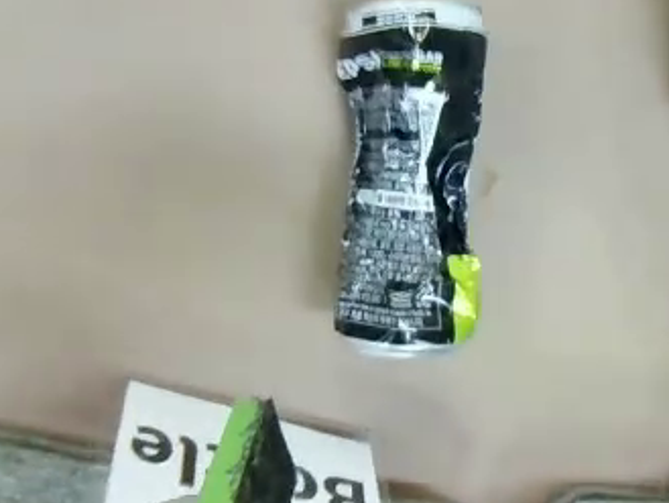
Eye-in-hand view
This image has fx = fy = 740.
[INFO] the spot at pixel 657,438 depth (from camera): 381 millimeters
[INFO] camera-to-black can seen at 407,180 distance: 264 millimeters
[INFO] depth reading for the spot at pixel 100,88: 272 millimeters
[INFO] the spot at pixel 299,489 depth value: 285 millimeters
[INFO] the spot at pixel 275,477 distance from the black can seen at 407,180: 146 millimeters
